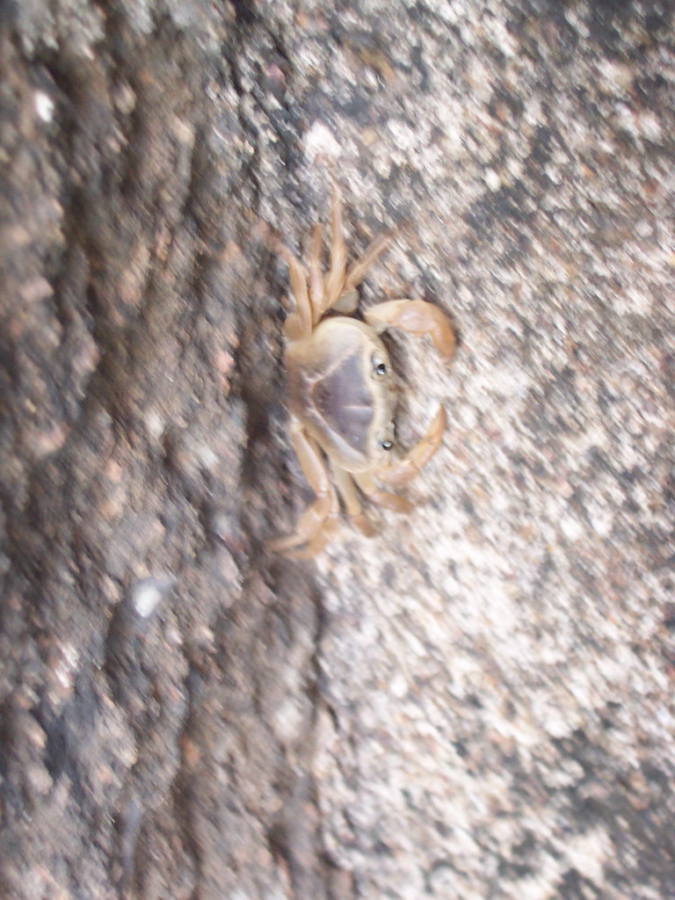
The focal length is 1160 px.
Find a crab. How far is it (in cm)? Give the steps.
Position in the image: (349, 387)
Endpoints: (320, 552), (333, 179)
Apparent size = √((333 - 320)² + (552 - 179)²) = 373 px
Actual size ≈ 7.0 cm
Distance = focal length × actual size / apparent size = 1160 × 7.0 / 373 = 21.8 cm
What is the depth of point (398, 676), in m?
0.225
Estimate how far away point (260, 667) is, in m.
0.218
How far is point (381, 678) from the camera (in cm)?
22.7
